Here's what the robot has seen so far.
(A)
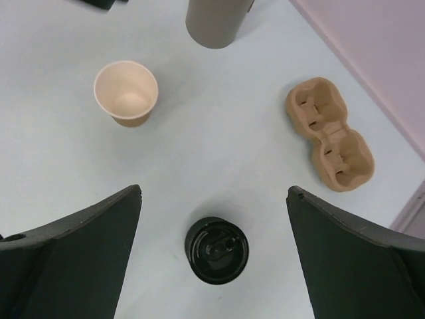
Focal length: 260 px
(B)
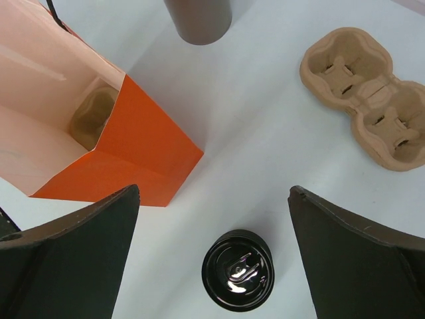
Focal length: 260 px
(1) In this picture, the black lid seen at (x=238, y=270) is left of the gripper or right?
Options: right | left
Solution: right
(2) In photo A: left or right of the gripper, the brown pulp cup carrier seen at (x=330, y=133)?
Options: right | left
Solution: right
